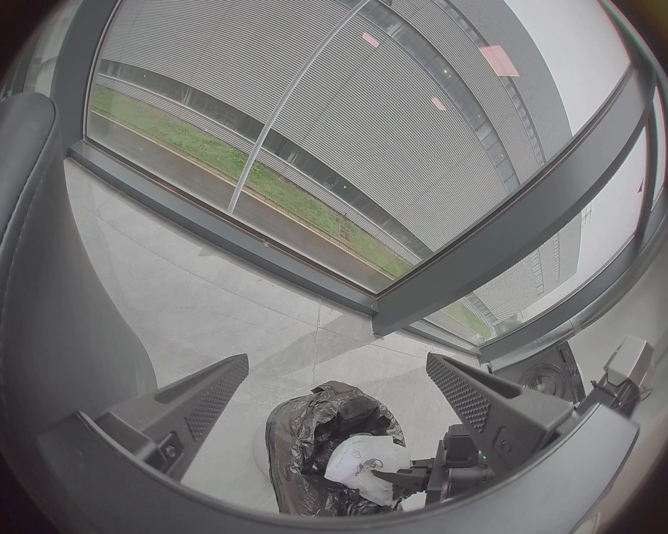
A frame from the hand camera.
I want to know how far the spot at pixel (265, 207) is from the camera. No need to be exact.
approx. 53 centimeters
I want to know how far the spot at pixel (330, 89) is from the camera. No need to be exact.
approx. 31 centimeters
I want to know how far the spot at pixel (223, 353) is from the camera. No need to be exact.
approx. 39 centimeters
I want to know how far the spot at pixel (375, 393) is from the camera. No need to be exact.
approx. 58 centimeters
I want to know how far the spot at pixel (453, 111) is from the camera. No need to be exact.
approx. 32 centimeters
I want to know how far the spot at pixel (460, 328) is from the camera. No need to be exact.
approx. 114 centimeters
